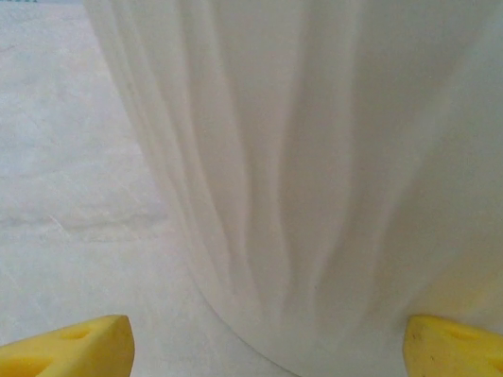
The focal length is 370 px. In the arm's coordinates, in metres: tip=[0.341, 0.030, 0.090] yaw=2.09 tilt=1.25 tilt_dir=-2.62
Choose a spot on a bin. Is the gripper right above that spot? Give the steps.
Bin: pixel (344, 157)
Going straight down, the gripper lands: below the picture
Offset right in the picture ≈ 0.013 m
Offset up in the picture ≈ 0.011 m
Picture right, in the arm's axes = (cos(yaw), sin(yaw)) = (cos(2.09), sin(2.09)) = (-0.496, 0.868)
Picture up, in the arm's axes = (-sin(yaw), cos(yaw)) = (-0.868, -0.496)
Move = offset right · picture right + offset up · picture up = 0.013 · (-0.496, 0.868) + 0.011 · (-0.868, -0.496) = (-0.016, 0.006) m
New position = tip + move = (0.341, 0.030) + (-0.016, 0.006) = (0.325, 0.036) m
Length of the move = √((-0.016)² + 0.006²) = 0.017 m
Lined up (within 0.02 m)? 0.017 < 0.02, so yes
